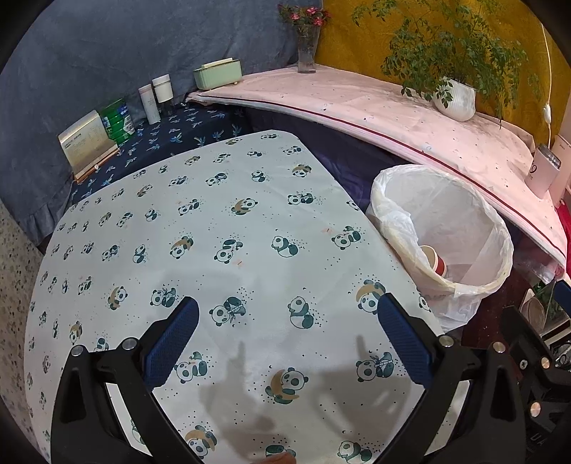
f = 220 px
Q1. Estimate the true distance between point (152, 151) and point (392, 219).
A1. 0.666 metres.

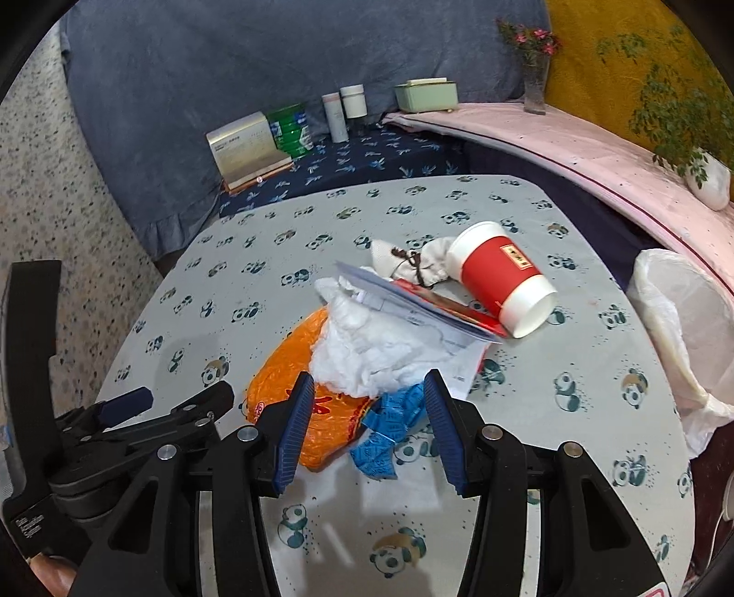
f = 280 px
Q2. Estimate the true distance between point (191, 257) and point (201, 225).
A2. 0.490 metres.

